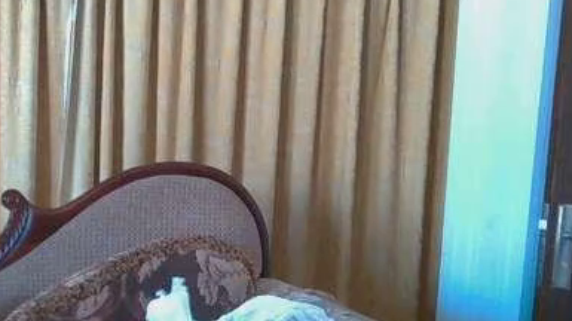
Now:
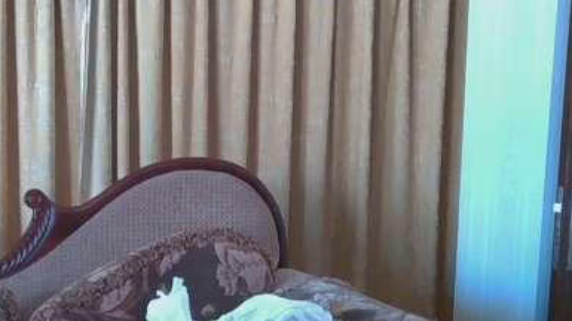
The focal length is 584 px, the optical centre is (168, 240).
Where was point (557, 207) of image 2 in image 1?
[543, 224]
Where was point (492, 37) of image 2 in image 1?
[481, 51]
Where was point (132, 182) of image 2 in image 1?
[115, 184]
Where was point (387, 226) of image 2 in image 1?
[370, 238]
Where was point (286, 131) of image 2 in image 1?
[272, 139]
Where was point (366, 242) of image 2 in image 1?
[349, 254]
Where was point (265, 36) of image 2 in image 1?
[253, 42]
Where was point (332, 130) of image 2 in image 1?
[318, 139]
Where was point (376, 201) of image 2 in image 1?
[361, 212]
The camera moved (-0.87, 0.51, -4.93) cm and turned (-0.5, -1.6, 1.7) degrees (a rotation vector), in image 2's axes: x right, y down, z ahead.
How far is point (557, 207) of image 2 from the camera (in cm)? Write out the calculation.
Same point in image 1: (543, 224)
Lens distortion: small
Corrected for the turn = (543, 224) rotated by (0.5, 1.6, -1.7) degrees = (566, 207)
Shift in x = 566 − 557 = 9 px, too small to triangulate
Depth ≈ 165.6 cm
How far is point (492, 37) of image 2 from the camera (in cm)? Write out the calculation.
Same point in image 1: (481, 51)
Lens distortion: small
Corrected for the turn = (481, 51) rotated by (0.5, 1.6, -1.7) degrees = (497, 33)
Shift in x = 497 − 492 = 5 px, too small to triangulate
Depth ≈ 196.7 cm
